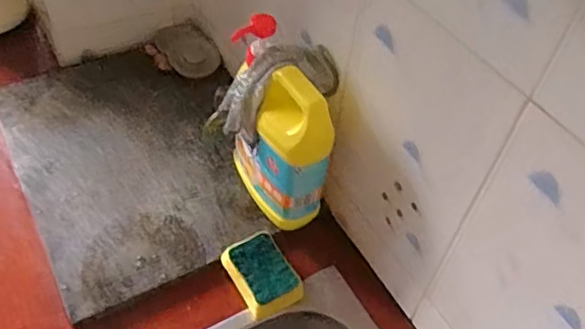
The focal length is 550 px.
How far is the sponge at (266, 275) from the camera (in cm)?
66.8
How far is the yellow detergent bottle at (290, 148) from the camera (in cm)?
65.7
